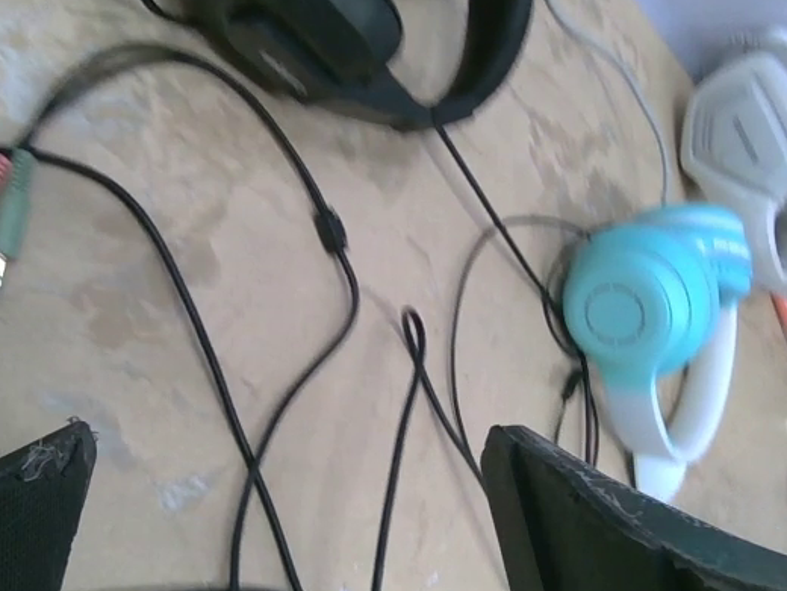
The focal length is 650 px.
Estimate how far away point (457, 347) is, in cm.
33.2
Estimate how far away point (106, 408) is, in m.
0.216
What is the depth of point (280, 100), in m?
0.277
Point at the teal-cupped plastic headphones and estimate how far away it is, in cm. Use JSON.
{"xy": [659, 276], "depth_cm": 34.1}
